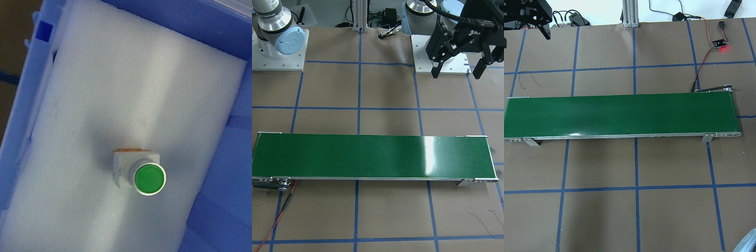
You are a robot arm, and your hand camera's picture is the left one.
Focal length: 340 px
1. If I'm looking through this camera, how far away is the small green-capped push button at pixel (x=143, y=174), in inches? Tell me briefly.
Maybe 13.0 inches.
2. Jaw opening for the small green-capped push button at pixel (x=143, y=174), in inches? Tell me briefly.
Somewhere near 1.3 inches.
